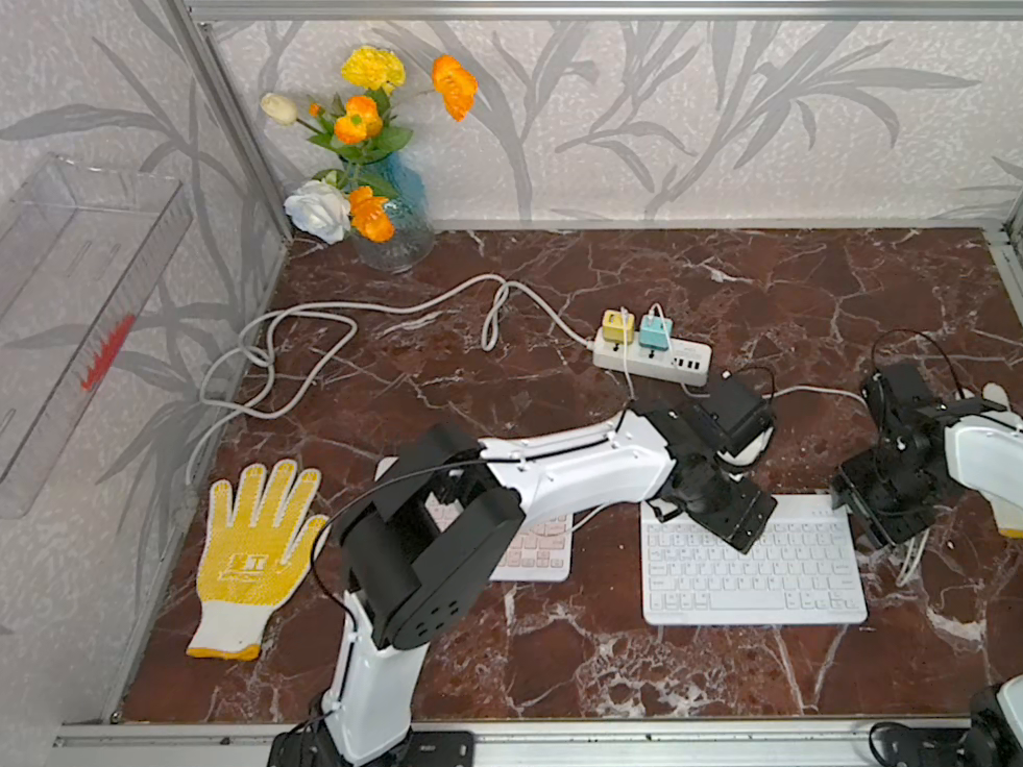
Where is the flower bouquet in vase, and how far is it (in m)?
(374, 199), 0.899 m
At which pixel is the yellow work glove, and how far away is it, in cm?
(254, 552), 88.7 cm
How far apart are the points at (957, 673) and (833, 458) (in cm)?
26.5
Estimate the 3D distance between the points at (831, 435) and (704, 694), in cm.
35.8
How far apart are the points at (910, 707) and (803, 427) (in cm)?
33.2
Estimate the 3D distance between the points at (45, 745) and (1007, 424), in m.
0.96
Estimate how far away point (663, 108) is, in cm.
111.2
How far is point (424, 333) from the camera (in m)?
1.10
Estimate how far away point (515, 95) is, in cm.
108.8
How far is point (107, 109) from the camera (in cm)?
85.5
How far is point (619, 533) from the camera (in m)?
0.91
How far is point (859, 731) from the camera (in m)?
0.79
